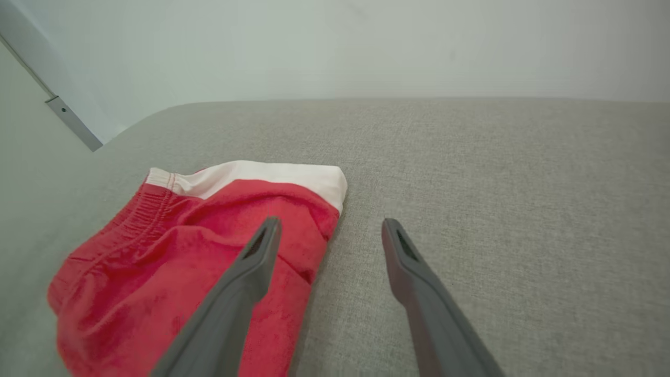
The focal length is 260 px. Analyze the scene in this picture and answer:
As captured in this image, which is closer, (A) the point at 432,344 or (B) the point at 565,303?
(A) the point at 432,344

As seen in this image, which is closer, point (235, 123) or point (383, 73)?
point (235, 123)

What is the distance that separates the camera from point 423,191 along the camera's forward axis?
0.640 feet

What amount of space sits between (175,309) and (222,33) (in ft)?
1.962

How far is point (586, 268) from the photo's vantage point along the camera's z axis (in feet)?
0.447

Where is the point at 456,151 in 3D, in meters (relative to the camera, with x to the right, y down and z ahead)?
(0.106, -0.032, 0.223)

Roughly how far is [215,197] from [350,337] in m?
0.119

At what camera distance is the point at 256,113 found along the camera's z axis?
375 mm

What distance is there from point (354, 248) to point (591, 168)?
18.5 centimetres

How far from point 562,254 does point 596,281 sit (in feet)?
0.064

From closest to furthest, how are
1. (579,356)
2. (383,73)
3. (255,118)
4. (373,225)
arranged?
(579,356), (373,225), (255,118), (383,73)

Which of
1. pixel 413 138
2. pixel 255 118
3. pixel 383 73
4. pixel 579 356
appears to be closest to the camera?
pixel 579 356

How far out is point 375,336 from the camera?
0.137 meters

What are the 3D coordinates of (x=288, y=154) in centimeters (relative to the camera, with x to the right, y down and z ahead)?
(-4.7, -3.5, 26.5)

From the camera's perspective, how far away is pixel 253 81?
0.605m

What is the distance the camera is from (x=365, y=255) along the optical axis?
169mm

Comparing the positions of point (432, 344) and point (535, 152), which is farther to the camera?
point (535, 152)

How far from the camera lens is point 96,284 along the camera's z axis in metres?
0.138

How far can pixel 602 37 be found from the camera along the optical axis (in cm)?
33.1

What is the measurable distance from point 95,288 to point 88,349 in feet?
0.106

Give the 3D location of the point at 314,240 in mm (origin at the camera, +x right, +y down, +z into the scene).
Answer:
(-12, 31, 155)

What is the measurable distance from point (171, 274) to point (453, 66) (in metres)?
0.482

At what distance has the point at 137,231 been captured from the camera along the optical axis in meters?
0.163
